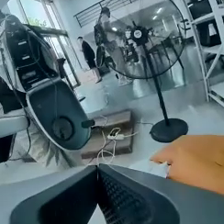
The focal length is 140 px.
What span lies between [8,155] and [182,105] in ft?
6.277

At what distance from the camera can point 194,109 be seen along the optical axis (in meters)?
1.626

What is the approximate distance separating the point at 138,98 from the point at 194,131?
82.4 cm

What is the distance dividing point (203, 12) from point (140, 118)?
5.421 feet

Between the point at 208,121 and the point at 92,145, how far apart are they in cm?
131.1

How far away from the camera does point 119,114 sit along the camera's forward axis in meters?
1.890

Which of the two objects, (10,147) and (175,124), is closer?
(10,147)

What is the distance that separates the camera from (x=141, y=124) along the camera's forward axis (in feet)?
6.034

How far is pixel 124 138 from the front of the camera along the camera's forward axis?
1519 millimetres

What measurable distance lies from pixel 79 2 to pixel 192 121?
24.461 ft

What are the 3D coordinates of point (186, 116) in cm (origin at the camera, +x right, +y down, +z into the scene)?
(89.3, 7.2, 157.7)

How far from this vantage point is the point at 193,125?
140.2 cm

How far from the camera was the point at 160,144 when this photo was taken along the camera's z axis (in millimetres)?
1362

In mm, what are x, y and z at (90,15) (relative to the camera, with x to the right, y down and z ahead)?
(-1048, -4901, 6075)

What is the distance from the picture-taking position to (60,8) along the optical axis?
5263 millimetres

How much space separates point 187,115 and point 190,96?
0.922 feet

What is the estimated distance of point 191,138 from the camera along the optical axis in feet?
3.019

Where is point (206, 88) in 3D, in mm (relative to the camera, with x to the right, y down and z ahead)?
(1204, -270, 1573)

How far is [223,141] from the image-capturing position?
0.731m
